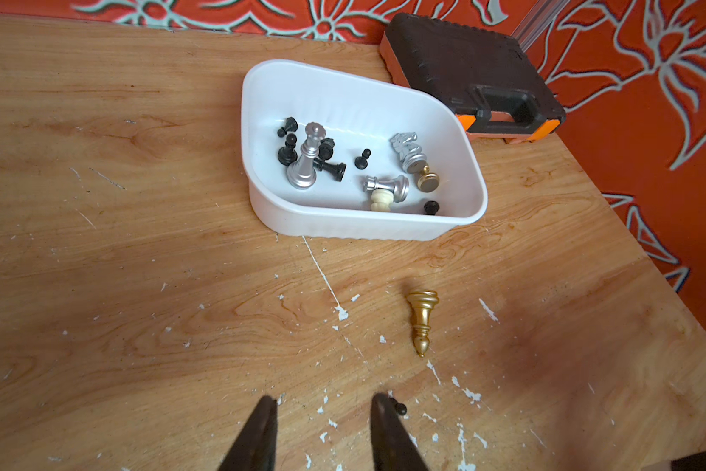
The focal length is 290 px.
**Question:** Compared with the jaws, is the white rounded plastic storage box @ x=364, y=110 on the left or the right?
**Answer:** right

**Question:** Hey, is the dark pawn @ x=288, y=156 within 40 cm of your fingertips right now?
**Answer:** yes

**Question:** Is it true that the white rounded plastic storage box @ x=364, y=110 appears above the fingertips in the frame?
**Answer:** yes

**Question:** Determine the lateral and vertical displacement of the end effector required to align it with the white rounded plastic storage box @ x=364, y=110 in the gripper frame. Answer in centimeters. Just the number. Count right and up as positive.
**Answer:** [4.9, 7.0]

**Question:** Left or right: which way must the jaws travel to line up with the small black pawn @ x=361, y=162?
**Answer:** right

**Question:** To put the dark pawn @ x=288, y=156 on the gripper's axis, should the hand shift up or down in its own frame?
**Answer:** up

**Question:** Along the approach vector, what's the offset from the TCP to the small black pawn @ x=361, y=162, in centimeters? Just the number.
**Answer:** 27.7

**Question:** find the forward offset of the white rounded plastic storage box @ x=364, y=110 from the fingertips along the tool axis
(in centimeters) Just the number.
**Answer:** 30.3

